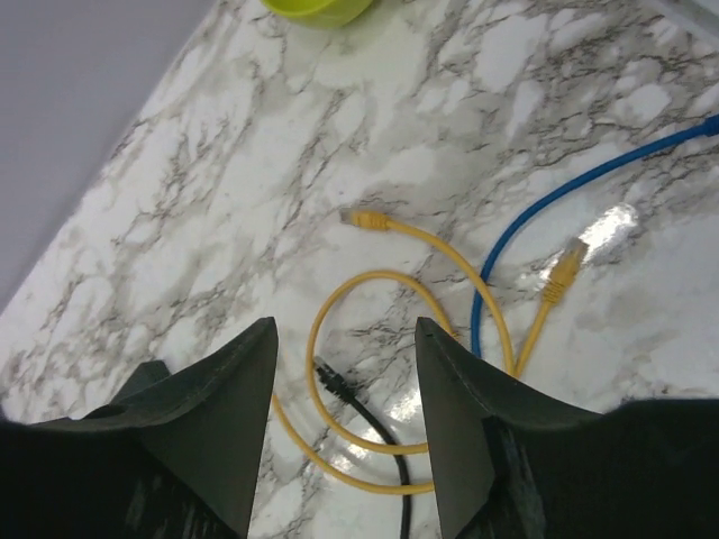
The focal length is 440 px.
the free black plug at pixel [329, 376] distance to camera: 34 cm.
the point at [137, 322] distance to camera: 45 cm.
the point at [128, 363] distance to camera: 46 cm.
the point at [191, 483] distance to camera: 8 cm.
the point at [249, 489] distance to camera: 11 cm.
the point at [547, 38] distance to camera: 30 cm.
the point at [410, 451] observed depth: 31 cm.
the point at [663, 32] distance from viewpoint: 27 cm.
